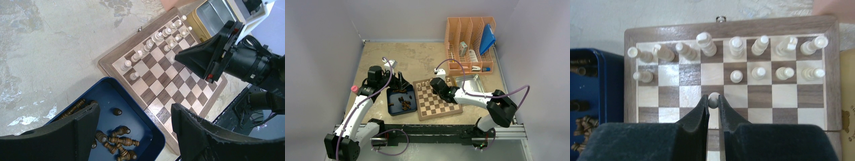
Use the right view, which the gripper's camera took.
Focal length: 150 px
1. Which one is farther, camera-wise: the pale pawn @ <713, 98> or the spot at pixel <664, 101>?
The spot at pixel <664, 101>.
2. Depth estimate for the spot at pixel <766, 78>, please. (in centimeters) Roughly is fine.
~19 cm.
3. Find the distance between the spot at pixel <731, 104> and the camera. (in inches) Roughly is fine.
~8 in.
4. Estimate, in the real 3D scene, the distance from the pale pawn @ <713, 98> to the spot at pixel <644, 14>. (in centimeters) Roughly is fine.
~20 cm.
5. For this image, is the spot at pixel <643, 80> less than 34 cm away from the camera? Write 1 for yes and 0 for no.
1
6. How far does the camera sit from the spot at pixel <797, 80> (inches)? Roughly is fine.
~7 in.
